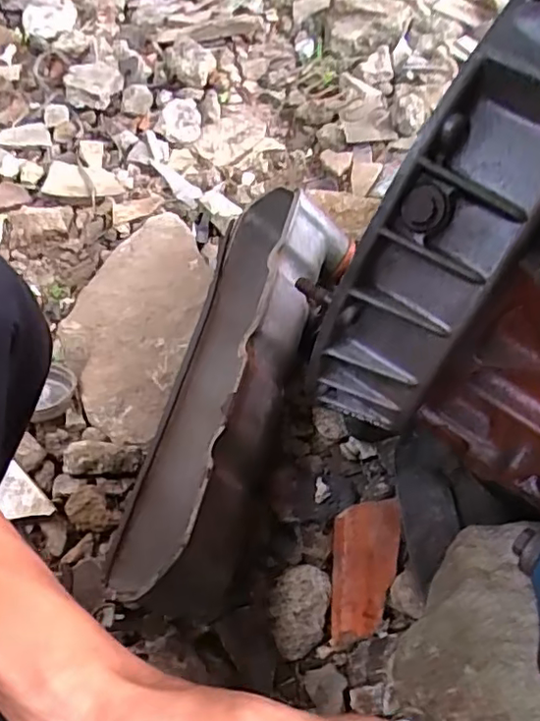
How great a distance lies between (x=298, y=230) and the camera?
657 mm

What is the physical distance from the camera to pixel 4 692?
0.203 m

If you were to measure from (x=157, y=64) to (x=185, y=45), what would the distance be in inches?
2.43

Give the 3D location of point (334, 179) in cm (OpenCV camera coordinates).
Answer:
(8.7, -24.6, 87.1)

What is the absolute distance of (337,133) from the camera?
879 mm

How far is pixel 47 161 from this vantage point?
0.895m

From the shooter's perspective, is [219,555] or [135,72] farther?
[135,72]

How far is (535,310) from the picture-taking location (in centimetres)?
34.4

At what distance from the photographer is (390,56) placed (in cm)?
93.8

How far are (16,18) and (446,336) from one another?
1.071 metres

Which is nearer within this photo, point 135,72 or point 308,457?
point 308,457

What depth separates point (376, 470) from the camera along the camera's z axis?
2.093 feet

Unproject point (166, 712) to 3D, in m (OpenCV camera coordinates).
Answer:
(-0.034, 0.116, 0.188)

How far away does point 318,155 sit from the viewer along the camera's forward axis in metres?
0.882

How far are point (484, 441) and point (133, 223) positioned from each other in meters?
0.586

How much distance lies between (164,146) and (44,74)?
25.2 cm

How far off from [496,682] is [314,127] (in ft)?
2.505

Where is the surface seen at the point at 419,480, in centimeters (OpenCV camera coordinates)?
(13.2, 10.8, 53.9)

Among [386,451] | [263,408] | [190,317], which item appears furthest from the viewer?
[190,317]

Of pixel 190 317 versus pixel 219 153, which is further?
pixel 219 153

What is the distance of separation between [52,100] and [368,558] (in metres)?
0.833

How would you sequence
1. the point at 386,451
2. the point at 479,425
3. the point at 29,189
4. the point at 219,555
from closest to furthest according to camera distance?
the point at 479,425 → the point at 219,555 → the point at 386,451 → the point at 29,189

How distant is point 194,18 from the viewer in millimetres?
1040
